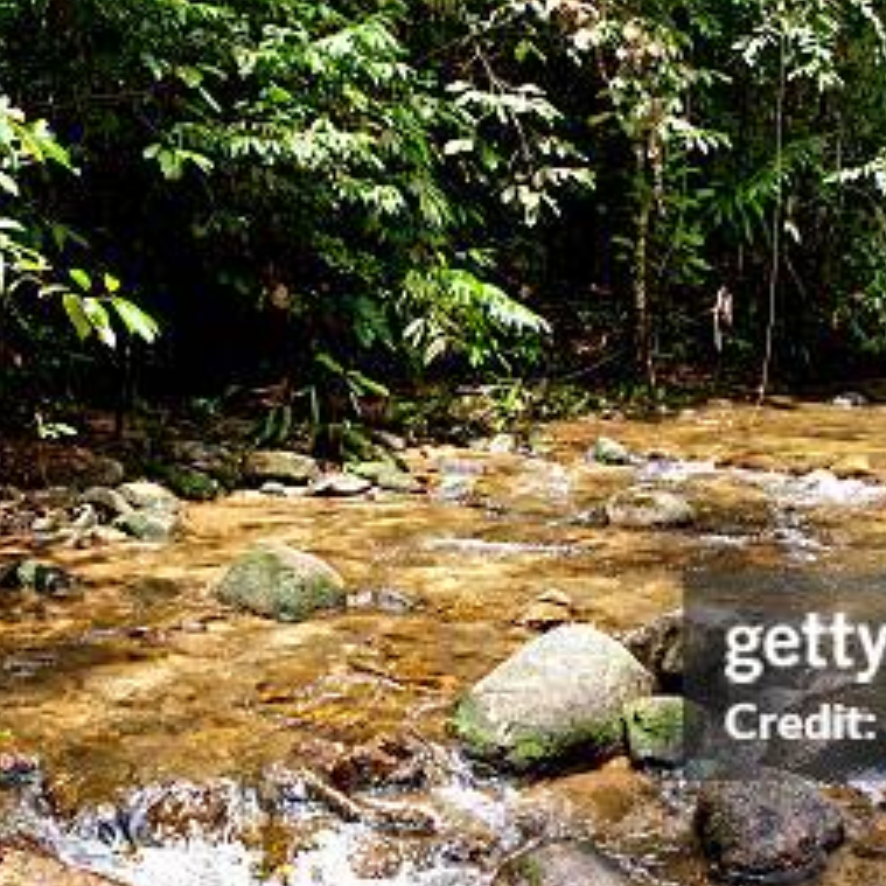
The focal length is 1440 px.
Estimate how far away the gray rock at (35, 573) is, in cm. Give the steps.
Edges: (0, 571), (72, 580)
Real size ≈ 30.5 cm
Apparent size = √((72 − 0)² + (580 − 571)²) = 73 px
Depth = focal length × real size ÷ apparent size = 1440 × 30.5 ÷ 73 = 601.6 cm
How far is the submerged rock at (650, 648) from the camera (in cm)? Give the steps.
Edges: (669, 614), (669, 692)
Real size ≈ 28.1 cm
Apparent size = 692 − 614 = 78 px
Depth = focal length × real size ÷ apparent size = 1440 × 28.1 ÷ 78 = 518.8 cm
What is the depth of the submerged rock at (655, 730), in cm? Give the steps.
Edges: (658, 694), (658, 767)
Real size ≈ 22.8 cm
Apparent size = 767 − 694 = 73 px
Depth = focal length × real size ÷ apparent size = 1440 × 22.8 ÷ 73 = 449.8 cm
